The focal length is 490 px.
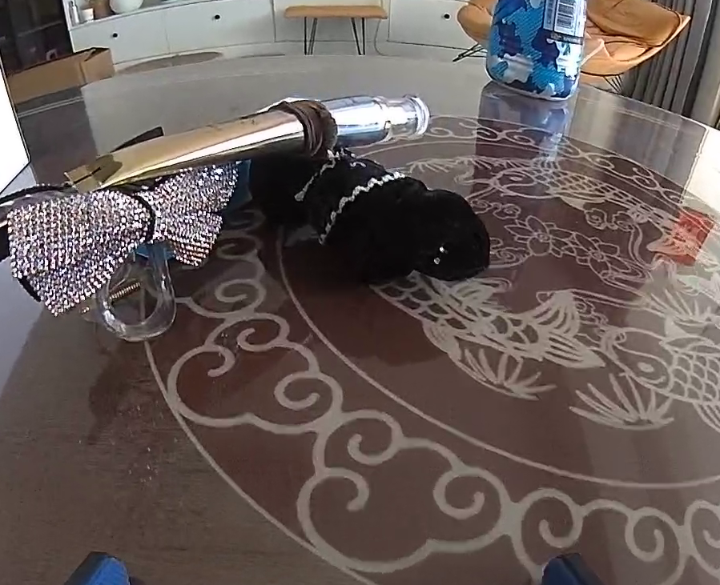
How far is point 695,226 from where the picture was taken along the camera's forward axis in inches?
10.11

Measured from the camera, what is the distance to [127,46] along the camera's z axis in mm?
2386

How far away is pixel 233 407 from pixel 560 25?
15.79 inches

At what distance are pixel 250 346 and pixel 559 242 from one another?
0.15 metres

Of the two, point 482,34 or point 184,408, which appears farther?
point 482,34

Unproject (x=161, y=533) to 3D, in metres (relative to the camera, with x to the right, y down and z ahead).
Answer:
(-0.051, 0.059, 0.107)

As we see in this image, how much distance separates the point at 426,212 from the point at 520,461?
8.2 cm

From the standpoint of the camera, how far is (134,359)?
0.498 ft

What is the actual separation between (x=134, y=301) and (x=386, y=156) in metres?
0.16

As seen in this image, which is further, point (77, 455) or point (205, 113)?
point (205, 113)

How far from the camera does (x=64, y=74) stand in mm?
2144

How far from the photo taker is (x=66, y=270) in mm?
119

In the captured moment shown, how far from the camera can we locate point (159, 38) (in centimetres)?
238.6

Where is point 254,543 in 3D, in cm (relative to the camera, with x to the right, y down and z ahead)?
(-2.6, 6.0, 10.7)

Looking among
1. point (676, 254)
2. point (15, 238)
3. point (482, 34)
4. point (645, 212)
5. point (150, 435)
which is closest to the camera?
point (15, 238)

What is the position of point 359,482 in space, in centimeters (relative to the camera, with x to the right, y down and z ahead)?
(0.0, 4.9, 12.1)

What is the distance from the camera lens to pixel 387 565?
0.10m

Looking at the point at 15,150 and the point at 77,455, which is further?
the point at 15,150

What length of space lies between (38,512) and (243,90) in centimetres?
35.0

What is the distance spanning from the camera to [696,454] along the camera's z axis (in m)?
0.13

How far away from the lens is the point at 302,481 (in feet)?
0.40

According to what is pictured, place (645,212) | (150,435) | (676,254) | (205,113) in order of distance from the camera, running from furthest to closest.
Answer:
(205,113)
(645,212)
(676,254)
(150,435)

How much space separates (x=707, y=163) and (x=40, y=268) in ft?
1.61
